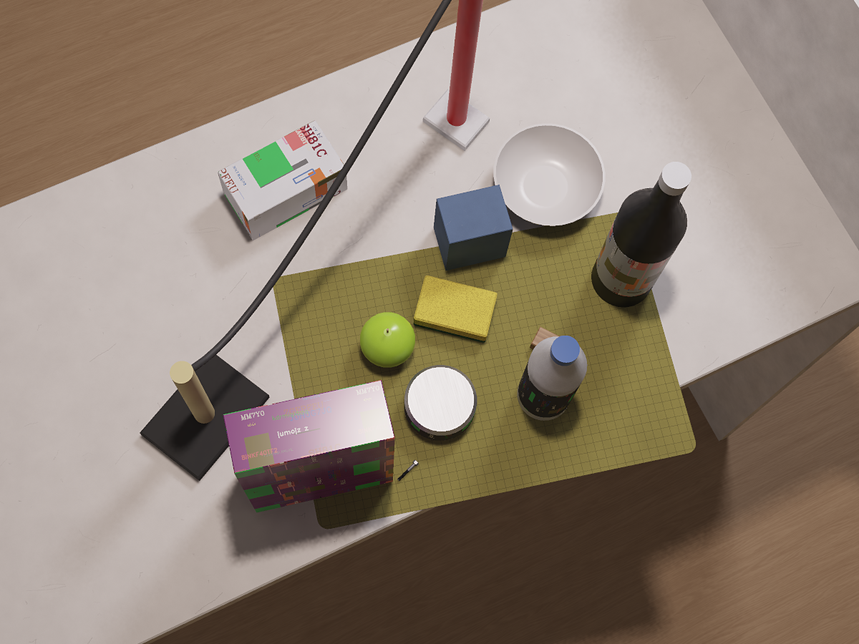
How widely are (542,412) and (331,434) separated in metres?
0.313

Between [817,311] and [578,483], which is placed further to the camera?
[578,483]

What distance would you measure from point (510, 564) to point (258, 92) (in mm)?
1060

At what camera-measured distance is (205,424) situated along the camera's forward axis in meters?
1.446

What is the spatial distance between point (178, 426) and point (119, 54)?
4.299 feet

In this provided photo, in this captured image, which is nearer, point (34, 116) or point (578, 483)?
point (578, 483)

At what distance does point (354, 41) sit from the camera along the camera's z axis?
2.551 metres

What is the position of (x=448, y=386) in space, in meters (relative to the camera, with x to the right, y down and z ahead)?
(0.022, 0.075, 1.451)

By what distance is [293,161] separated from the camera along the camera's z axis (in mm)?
1501

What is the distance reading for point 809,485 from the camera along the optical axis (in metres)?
2.295

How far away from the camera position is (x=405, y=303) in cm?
151.7

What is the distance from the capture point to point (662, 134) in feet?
5.259

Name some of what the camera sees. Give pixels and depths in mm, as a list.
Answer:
- bottle (551,377): 1340 mm
- can (440,402): 1444 mm

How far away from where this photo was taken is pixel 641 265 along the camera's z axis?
54.70 inches

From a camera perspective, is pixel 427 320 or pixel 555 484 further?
pixel 555 484

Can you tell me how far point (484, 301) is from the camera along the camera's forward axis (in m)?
1.494

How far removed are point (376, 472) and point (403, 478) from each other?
0.082 metres

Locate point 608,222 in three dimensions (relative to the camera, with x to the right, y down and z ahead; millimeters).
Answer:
(225, -125, 1561)
